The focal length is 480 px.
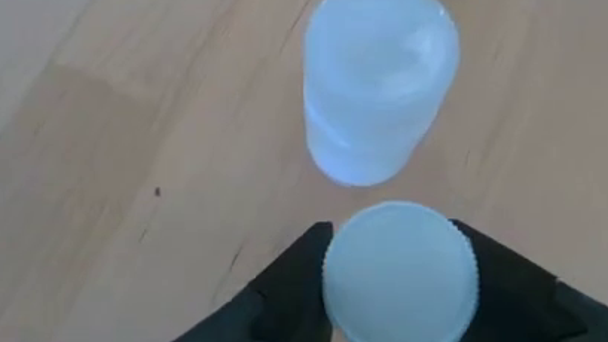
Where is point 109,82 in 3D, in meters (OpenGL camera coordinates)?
(-0.063, 0.029, -0.162)

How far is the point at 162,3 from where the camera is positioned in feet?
0.555

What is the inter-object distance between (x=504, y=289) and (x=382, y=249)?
2.1cm

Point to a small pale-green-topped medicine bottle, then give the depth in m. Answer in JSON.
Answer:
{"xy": [399, 280], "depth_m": 0.079}

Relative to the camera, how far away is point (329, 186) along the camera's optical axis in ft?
0.490

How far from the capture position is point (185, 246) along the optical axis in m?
0.147

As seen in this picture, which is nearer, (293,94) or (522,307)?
(522,307)

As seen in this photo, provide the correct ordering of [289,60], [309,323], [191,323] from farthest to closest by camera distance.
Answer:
1. [289,60]
2. [191,323]
3. [309,323]

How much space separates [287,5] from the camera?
0.167 metres

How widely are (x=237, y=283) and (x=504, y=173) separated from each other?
0.089 m

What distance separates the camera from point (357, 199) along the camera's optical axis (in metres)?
0.148

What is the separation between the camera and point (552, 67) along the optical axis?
0.513ft

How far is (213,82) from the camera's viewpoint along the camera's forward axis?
160mm

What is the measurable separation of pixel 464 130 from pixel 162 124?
0.097m

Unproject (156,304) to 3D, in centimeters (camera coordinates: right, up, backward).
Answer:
(-4.2, -3.8, -14.3)

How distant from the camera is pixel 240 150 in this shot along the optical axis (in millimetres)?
154

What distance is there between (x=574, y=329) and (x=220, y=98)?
0.125 m

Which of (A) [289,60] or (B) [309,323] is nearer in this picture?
(B) [309,323]
